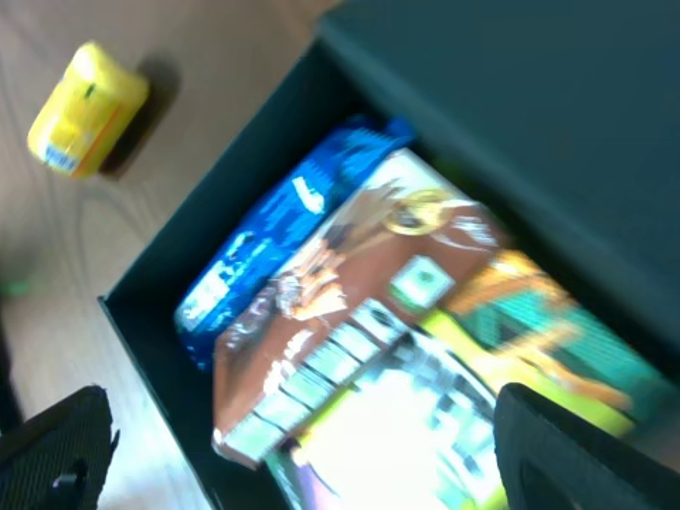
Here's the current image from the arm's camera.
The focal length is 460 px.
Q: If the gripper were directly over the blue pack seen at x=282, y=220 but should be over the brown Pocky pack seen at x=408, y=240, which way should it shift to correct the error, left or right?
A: right
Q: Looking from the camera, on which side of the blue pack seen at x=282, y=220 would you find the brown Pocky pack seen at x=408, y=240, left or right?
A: right
